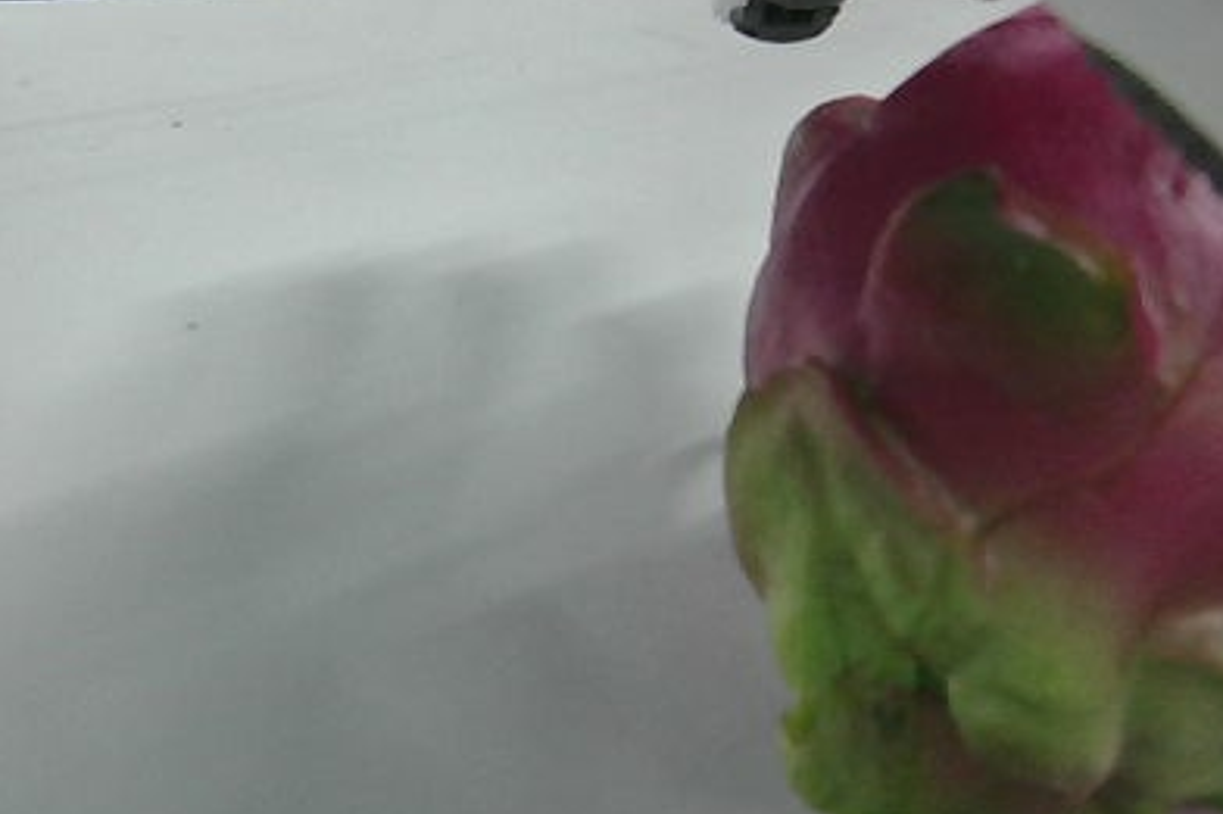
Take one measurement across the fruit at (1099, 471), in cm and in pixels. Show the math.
Real size ≈ 9.1 cm
Edge pixels: (992, 25), (1180, 807)
Size in the image = √((1180 - 992)² + (807 - 25)²) = 804 px
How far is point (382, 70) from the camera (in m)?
0.448
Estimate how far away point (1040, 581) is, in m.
0.143
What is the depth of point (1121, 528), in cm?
14.2
